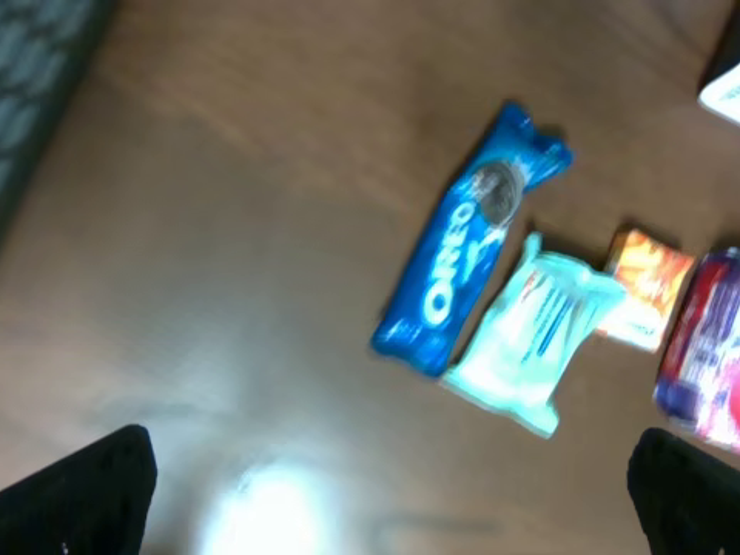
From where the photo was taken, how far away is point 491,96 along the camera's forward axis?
0.365 m

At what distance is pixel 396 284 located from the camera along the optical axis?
1.207 feet

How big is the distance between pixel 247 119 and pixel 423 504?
31.2cm

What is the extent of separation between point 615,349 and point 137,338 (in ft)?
1.168

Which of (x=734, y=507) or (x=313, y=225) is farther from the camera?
(x=313, y=225)

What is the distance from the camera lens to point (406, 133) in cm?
36.3

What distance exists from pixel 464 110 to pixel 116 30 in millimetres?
249

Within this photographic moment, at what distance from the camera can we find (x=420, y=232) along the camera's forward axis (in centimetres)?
36.7

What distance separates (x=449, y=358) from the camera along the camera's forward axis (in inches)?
14.40

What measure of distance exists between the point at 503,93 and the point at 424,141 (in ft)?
0.227

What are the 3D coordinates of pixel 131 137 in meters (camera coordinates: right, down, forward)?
(-0.165, -0.097, 0.353)

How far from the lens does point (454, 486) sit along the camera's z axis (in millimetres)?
378

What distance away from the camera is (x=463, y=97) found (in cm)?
36.4

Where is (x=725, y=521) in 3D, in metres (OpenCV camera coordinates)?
(0.051, 0.035, 0.069)

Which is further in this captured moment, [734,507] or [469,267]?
[469,267]

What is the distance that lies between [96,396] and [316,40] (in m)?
0.297

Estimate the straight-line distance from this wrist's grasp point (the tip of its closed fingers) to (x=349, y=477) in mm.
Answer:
301

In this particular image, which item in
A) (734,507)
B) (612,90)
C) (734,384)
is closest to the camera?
(734,507)

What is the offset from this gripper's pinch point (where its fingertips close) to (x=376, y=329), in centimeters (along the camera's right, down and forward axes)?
(0.2, 0.2, 25.7)

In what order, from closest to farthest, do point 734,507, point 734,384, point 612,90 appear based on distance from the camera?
point 734,507, point 734,384, point 612,90

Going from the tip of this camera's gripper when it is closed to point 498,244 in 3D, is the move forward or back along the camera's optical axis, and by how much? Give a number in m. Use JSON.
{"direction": "forward", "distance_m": 0.255}

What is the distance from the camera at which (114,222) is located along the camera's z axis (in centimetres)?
35.5

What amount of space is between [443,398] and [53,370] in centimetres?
27.9

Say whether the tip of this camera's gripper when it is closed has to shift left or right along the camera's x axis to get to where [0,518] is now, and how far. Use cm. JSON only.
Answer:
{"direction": "left", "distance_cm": 4.9}

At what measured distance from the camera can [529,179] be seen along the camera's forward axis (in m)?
0.339

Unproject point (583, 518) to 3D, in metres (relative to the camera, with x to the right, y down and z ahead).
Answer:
(0.169, 0.190, 0.385)

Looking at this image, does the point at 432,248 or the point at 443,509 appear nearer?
the point at 432,248
